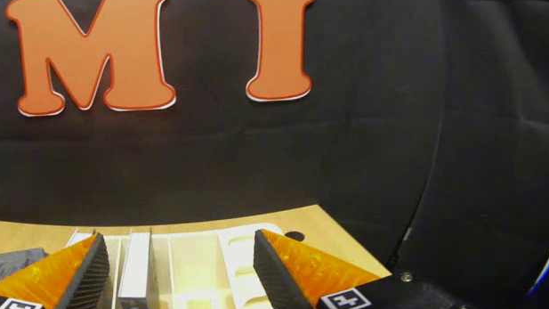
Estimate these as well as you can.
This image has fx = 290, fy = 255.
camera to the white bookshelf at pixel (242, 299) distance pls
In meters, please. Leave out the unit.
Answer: 0.353
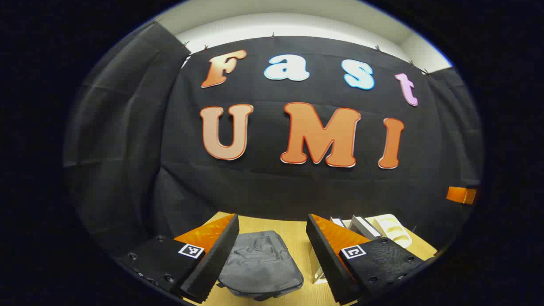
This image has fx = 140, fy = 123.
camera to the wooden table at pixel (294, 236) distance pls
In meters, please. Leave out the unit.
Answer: 0.564
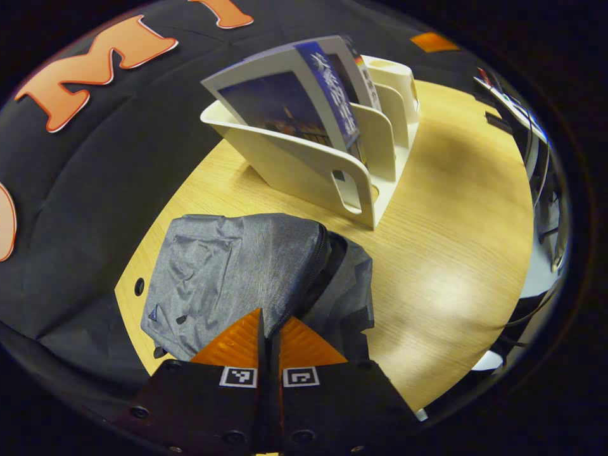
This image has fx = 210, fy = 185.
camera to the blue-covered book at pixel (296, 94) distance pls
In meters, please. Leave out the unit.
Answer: 0.141
